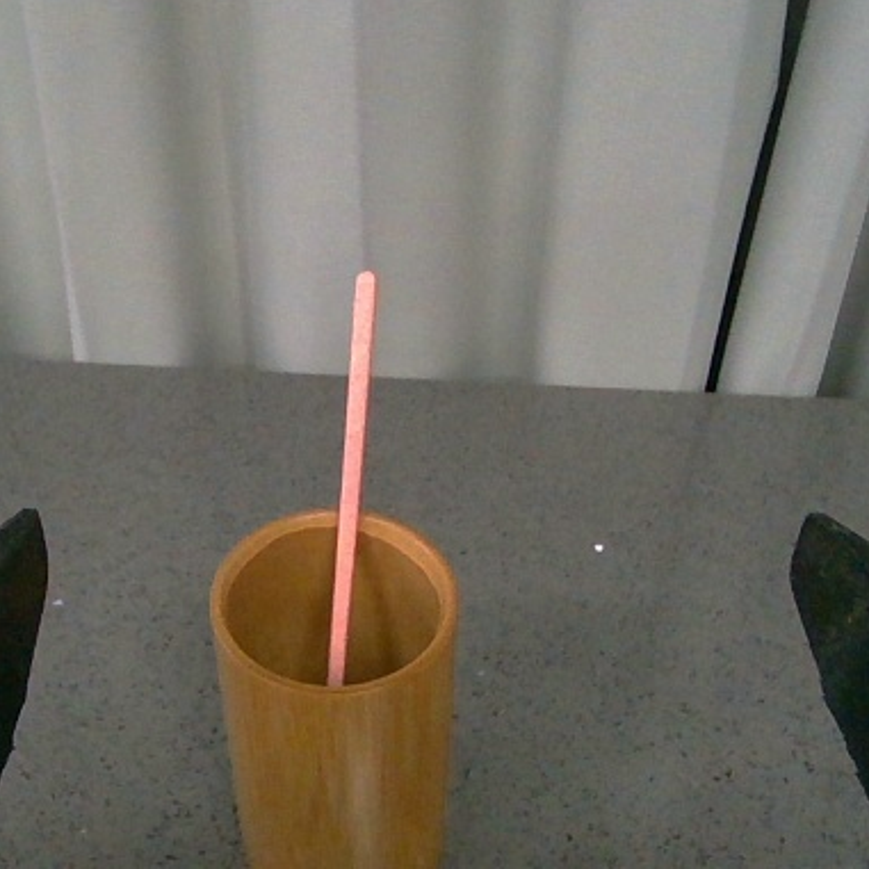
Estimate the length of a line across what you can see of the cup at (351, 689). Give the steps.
Real size: about 7.3 cm
Edge pixels: (222, 689), (452, 689)
Size in the image = 452 - 222 = 230 px
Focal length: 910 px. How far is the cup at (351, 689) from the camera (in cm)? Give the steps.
Distance from the camera = focal length * real size / size in the image = 910 * 7.3 / 230 = 28.9 cm
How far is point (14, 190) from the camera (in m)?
0.645
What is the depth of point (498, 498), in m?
0.534
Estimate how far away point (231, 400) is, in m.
0.628
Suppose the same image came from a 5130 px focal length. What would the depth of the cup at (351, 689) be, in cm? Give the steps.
Distance from the camera = focal length * real size / size in the image = 5130 * 7.3 / 230 = 162.8 cm
